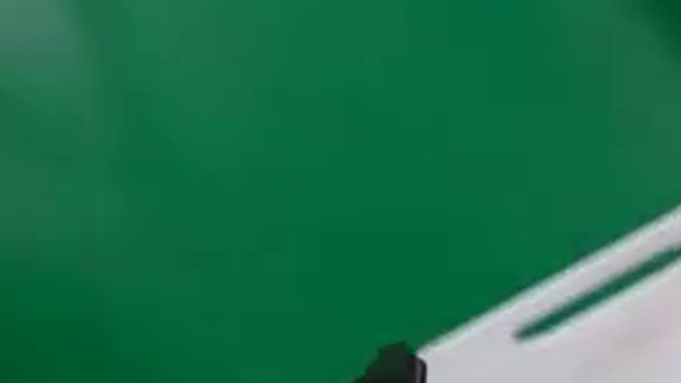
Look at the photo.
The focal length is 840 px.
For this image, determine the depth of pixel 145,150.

about 41.6 cm

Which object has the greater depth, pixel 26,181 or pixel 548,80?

pixel 26,181

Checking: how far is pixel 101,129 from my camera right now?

about 43.6 cm

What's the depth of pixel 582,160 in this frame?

about 29.6 cm

